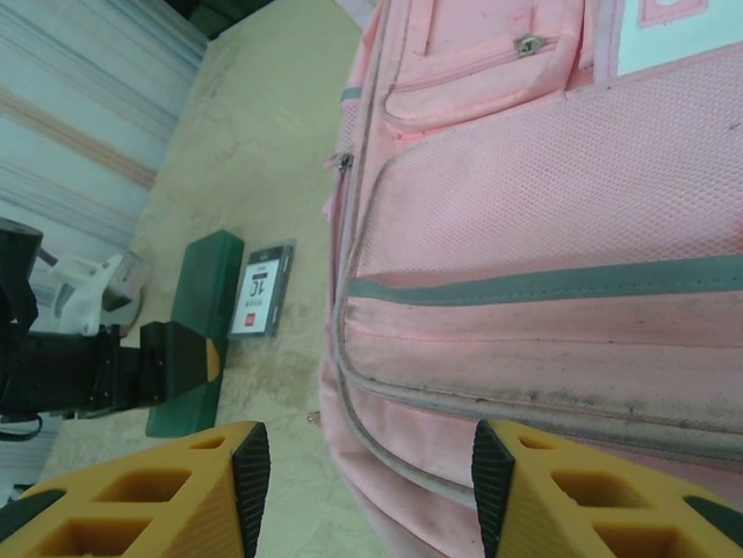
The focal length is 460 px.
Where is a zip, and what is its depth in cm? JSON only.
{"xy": [529, 45], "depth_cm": 22.3}
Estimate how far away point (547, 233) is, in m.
0.17
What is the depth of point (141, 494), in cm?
7.2
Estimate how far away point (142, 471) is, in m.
0.07
